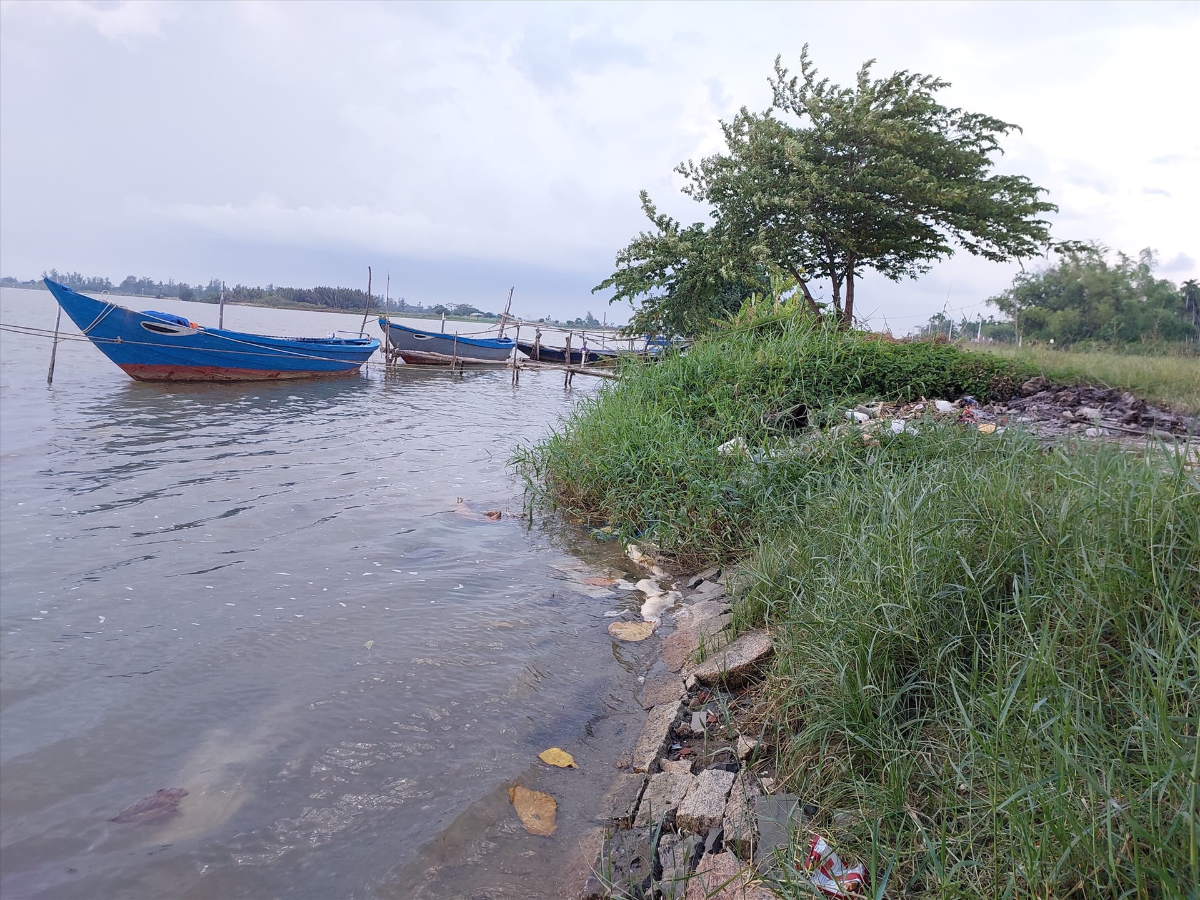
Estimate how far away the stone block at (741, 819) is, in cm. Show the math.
Edge pixels: (748, 770), (738, 856)
Physical span: about 28.4 cm
Span in pixels = sqrt((748 - 738)^2 + (856 - 770)^2) = 87 px
Focal length: about 680 px
Depth = focal length * physical span / span in pixels = 680 * 28.4 / 87 = 222.0 cm
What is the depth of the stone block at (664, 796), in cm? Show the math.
Edge pixels: (634, 825), (693, 775)
Physical span: about 29.1 cm
Span in pixels = sqrt((693 - 634)^2 + (825 - 775)^2) = 77 px
Depth = focal length * physical span / span in pixels = 680 * 29.1 / 77 = 257.0 cm
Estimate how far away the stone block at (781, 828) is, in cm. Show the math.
Edge pixels: (766, 795), (766, 873)
Physical span: about 24.6 cm
Span in pixels = 873 - 795 = 78 px
Depth = focal length * physical span / span in pixels = 680 * 24.6 / 78 = 214.5 cm
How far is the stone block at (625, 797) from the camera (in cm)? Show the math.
Edge pixels: (631, 772), (614, 826)
Physical span: about 22.3 cm
Span in pixels = sqrt((631 - 614)^2 + (826 - 772)^2) = 57 px
Depth = focal length * physical span / span in pixels = 680 * 22.3 / 57 = 266.0 cm
